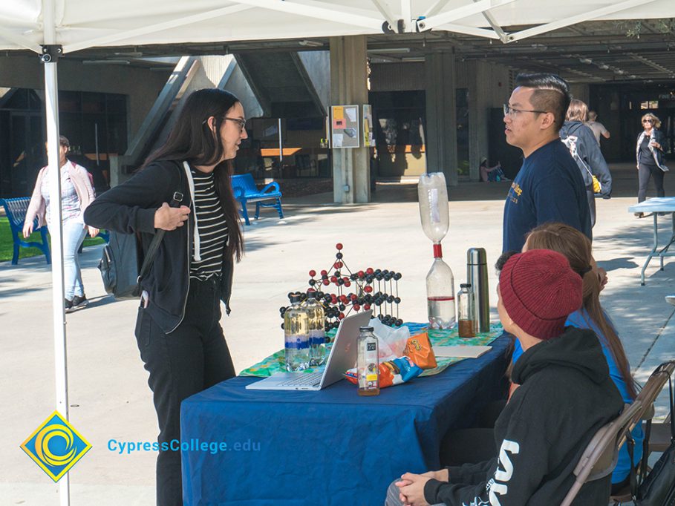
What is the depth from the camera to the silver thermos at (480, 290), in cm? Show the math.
Edge pixels: (475, 247), (480, 333)
True size across the view ~ 38.6 cm
Size in the image = sqrt((480 - 475)**2 + (333 - 247)**2) = 86 px
Focal length ~ 1660 px
Depth = focal length * true size / size in the image = 1660 * 38.6 / 86 = 745.1 cm
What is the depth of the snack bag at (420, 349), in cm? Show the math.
Edge pixels: (413, 335), (424, 370)
True size across the view ~ 13.5 cm
Size in the image = sqrt((424 - 413)**2 + (370 - 335)**2) = 37 px
Depth = focal length * true size / size in the image = 1660 * 13.5 / 37 = 605.7 cm
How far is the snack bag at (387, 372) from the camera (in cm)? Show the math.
Edge pixels: (350, 383), (419, 367)
True size across the view ~ 24.6 cm
Size in the image = sqrt((419 - 350)**2 + (383 - 367)**2) = 71 px
Depth = focal length * true size / size in the image = 1660 * 24.6 / 71 = 575.2 cm
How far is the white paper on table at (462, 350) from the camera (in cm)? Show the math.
Edge pixels: (432, 348), (491, 348)
True size across the view ~ 23.5 cm
Size in the image = 491 - 432 = 59 px
Depth = focal length * true size / size in the image = 1660 * 23.5 / 59 = 661.2 cm
